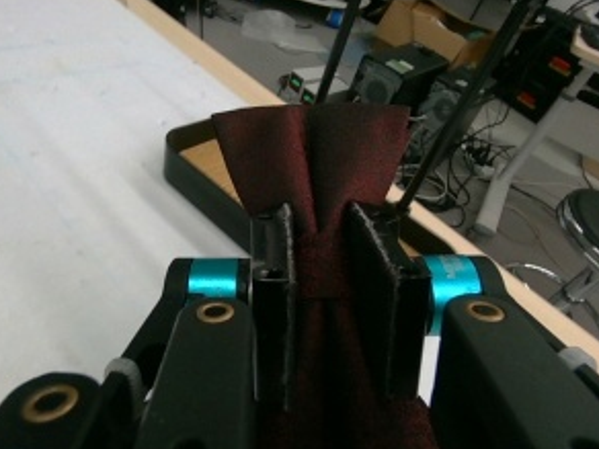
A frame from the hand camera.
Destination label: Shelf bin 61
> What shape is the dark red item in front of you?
Like a bow tie
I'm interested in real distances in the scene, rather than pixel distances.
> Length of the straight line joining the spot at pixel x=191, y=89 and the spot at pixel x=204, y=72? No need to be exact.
4 centimeters
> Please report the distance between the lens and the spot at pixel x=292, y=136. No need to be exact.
11 centimeters
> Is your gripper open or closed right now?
Closed on an item
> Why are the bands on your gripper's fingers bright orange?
The bands on my gripper aren't orange; they are a shiny teal blue.
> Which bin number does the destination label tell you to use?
The label says to use shelf bin 61.
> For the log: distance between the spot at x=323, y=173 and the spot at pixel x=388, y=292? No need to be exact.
4 centimeters
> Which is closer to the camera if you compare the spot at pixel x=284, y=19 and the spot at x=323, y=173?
the spot at x=323, y=173
